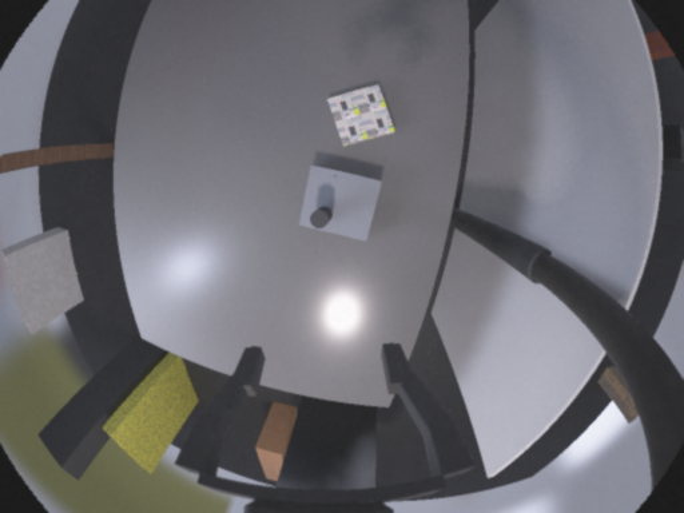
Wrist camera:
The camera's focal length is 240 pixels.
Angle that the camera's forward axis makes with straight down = 20 deg
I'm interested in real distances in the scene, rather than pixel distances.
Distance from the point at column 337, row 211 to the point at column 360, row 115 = 18.5cm
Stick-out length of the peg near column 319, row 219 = 5.0cm
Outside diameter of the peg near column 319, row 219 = 3.1cm
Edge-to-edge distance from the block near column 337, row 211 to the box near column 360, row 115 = 4.8cm
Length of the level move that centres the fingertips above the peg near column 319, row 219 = 6.0cm
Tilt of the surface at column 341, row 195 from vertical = 90 deg
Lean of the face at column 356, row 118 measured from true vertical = 90 deg
